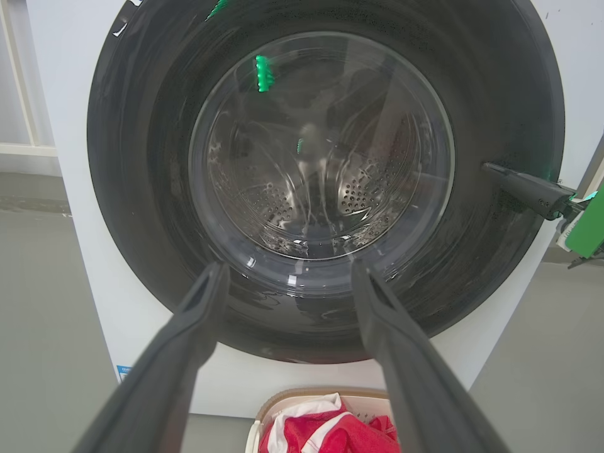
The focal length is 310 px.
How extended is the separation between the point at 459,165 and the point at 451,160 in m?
0.01

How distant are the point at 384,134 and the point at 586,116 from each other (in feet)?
0.66

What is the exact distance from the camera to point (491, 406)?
0.66m

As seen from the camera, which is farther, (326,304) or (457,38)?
(326,304)

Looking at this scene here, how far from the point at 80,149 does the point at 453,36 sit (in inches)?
15.79

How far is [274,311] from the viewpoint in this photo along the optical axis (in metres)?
0.43

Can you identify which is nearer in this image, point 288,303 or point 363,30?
point 363,30

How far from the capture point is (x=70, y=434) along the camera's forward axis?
1.537ft

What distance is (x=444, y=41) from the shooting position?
295 mm

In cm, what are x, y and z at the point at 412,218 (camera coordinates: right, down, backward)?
(14.5, -1.0, -40.3)

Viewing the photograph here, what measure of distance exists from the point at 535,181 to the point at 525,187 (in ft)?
0.03

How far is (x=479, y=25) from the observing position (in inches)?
11.13

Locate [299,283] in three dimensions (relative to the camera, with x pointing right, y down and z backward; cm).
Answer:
(-0.2, 8.3, -43.5)

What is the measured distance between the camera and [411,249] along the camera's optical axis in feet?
1.35

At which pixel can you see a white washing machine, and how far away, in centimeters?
(596, 38), 29.2 centimeters

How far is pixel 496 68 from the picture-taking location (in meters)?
0.30

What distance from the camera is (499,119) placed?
1.044ft

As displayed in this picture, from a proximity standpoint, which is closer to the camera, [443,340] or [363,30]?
[363,30]
